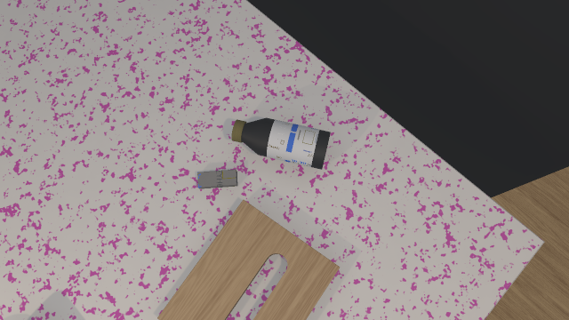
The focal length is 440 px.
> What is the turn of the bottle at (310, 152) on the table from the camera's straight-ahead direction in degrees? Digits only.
72
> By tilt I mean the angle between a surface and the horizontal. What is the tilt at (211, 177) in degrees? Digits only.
0
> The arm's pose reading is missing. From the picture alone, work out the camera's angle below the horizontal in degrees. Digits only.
75
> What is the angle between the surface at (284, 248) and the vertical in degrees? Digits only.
89
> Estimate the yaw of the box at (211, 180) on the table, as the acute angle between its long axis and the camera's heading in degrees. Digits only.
89
